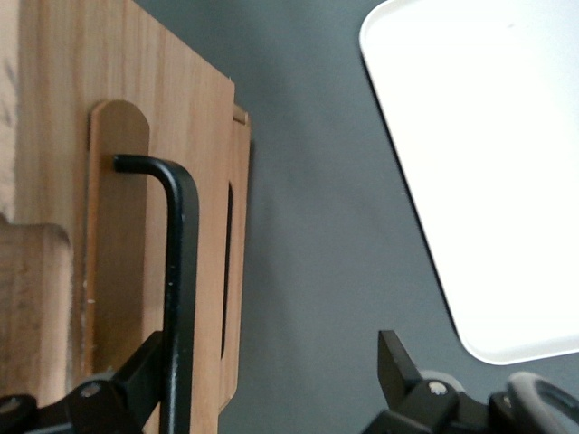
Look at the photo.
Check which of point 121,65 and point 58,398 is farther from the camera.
point 121,65
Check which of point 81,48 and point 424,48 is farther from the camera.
point 424,48
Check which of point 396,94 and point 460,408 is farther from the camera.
point 396,94
